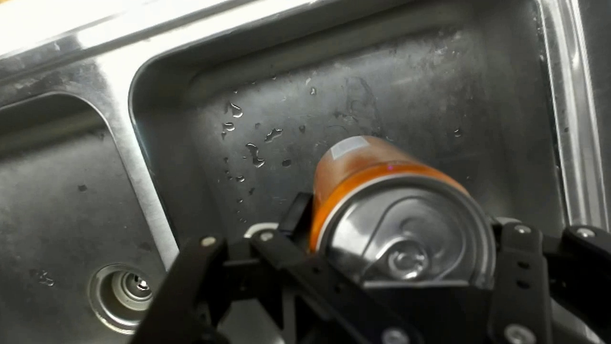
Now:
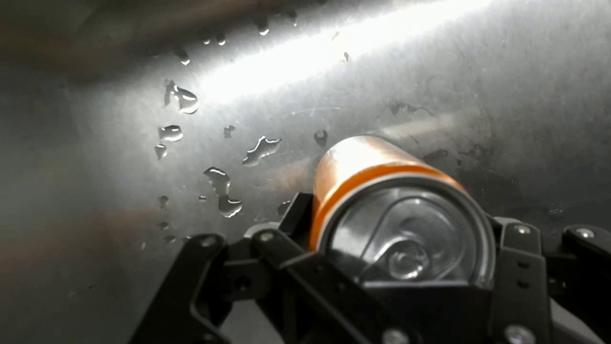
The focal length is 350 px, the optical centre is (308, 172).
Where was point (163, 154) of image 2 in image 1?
[225, 138]
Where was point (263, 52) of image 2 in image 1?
[272, 90]
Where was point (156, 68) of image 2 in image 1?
[221, 97]
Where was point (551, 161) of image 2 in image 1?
[403, 142]
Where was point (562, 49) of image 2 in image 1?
[407, 91]
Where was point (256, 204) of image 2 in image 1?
[269, 161]
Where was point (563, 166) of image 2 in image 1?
[409, 143]
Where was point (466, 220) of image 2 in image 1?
on the gripper
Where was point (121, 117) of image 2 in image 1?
[205, 121]
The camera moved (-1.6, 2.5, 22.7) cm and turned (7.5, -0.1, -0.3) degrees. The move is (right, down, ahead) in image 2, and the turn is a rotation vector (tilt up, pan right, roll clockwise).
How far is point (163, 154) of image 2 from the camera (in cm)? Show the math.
Match in image 1: (225, 138)
Lens distortion: small
Without the rotation = (225, 138) rotated by (-7.5, 0.1, 0.3) degrees = (226, 183)
Parallax in x = 226 - 163 = 63 px
Pixels from centre = 226 - 308 = -82 px
Depth = (focal length × move right - pixels from centre × move ahead) / parallax = (350 × (-1.6) - (-82) × 22.7) / 63 = (-560 - (-1861.4)) / 63 = 1301.4 / 63 = 20.7 cm
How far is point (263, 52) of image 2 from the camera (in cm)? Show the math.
Match in image 1: (272, 90)
Lens distortion: small
Without the rotation = (272, 90) rotated by (-7.5, 0.1, 0.3) degrees = (274, 137)
Parallax in y = 137 - 52 = 85 px
Pixels from centre = 137 - 172 = -35 px
Depth = (focal length × move down - pixels from centre × move ahead) / parallax = (350 × 2.5 - (-35) × 22.7) / 85 = (875 - (-794.5)) / 85 = 1669.5 / 85 = 19.6 cm
